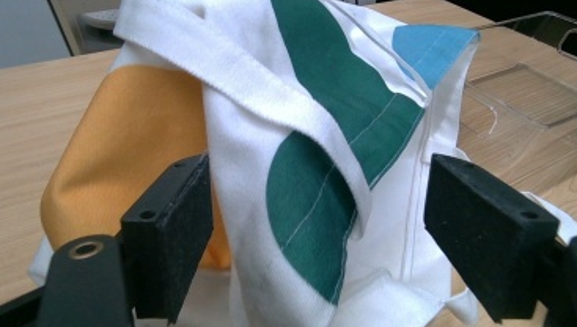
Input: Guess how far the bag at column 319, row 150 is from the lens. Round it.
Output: That's 13 cm.
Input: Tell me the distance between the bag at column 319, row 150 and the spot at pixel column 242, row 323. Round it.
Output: It comes to 7 cm.
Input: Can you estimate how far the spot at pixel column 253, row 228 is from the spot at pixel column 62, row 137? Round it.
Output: Close to 32 cm.
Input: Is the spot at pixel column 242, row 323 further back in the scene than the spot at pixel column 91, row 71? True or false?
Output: False
